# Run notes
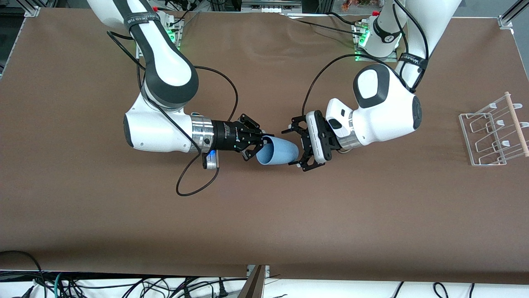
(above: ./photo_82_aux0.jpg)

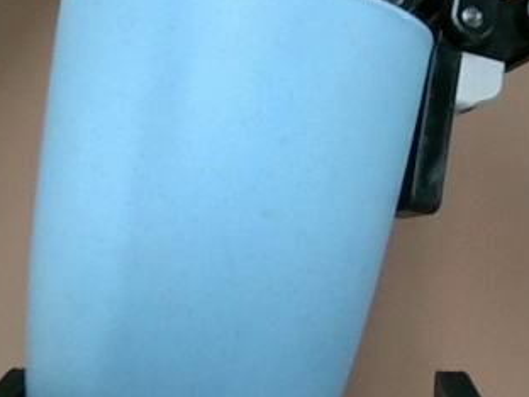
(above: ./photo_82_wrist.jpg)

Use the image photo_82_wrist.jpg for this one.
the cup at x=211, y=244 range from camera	10.7 cm
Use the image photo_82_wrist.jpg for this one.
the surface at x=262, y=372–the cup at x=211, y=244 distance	2.5 cm
